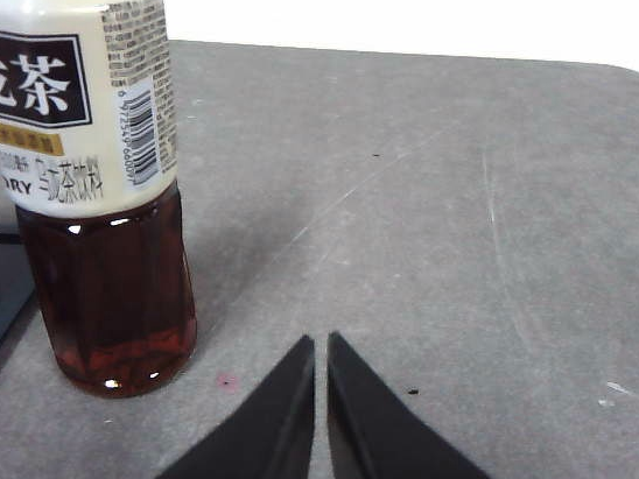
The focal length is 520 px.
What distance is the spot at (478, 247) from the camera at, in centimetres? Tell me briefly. Relative to the camera, the spot at (478, 247) sits at a depth of 34.7 cm.
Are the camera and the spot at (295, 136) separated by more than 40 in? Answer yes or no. No.
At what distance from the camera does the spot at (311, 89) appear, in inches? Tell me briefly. From the viewpoint of this photo, the spot at (311, 89) is 21.9 in away.
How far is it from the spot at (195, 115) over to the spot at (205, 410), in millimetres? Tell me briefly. The spot at (195, 115) and the spot at (205, 410) are 318 mm apart.
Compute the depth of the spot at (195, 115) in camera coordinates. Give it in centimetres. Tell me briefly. From the lens, the spot at (195, 115) is about 48.3 cm away.
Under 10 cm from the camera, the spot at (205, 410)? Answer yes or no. No.
